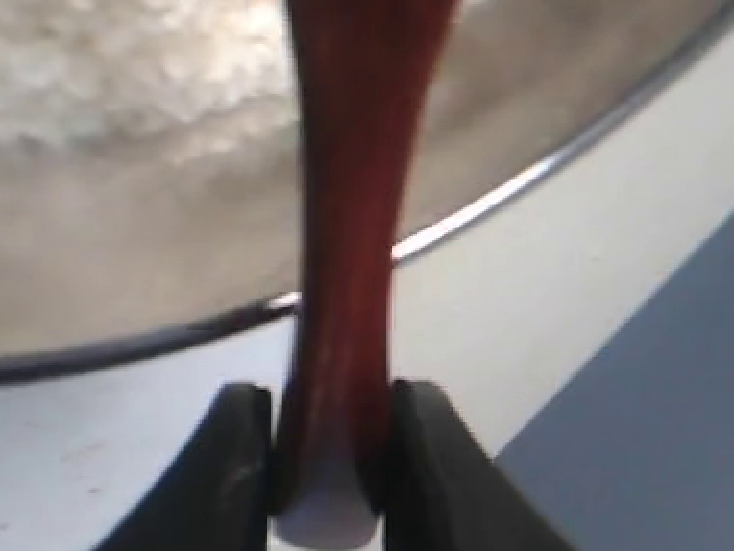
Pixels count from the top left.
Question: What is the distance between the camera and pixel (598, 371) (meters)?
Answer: 0.455

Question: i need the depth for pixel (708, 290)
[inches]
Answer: 16.5

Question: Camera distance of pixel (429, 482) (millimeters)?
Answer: 93

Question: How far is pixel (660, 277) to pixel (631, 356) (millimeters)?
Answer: 73

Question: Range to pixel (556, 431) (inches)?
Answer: 19.1

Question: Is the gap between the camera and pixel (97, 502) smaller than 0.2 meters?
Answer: Nope.

